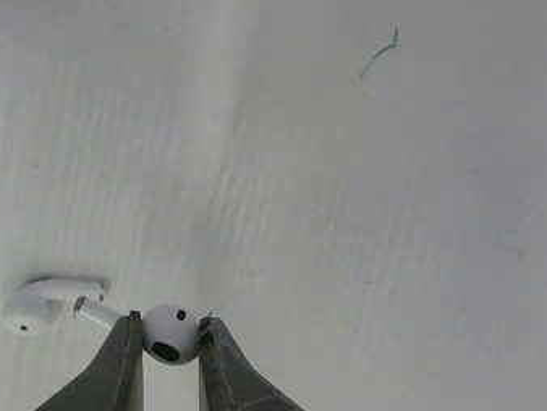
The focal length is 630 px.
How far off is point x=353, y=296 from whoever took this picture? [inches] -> 8.5 in or so.
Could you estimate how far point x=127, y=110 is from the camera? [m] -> Close to 0.184 m.
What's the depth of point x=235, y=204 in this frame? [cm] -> It's about 19.9 cm away.
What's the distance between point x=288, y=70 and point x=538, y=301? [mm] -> Just about 120 mm.
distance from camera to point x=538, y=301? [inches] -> It's roughly 9.1 in from the lens.
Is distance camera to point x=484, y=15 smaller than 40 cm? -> Yes
